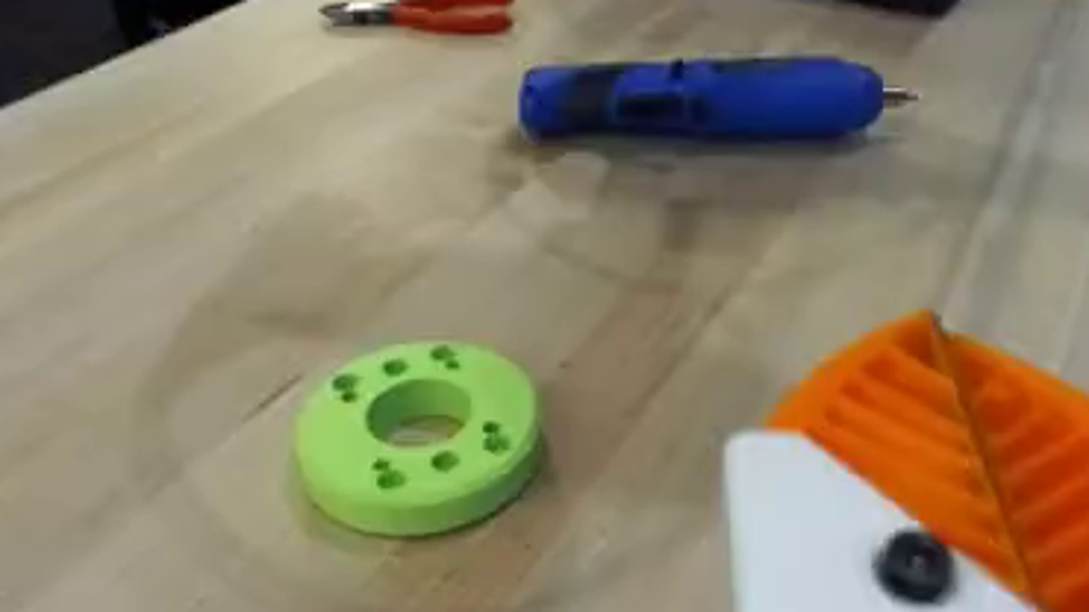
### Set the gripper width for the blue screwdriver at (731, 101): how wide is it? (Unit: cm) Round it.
4

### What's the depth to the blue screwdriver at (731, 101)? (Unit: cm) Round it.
59

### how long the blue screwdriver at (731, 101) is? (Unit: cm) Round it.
24

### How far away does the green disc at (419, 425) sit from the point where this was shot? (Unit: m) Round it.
0.41

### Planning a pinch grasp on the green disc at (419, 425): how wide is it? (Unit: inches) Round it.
3

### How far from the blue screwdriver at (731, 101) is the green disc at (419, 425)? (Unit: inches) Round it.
11

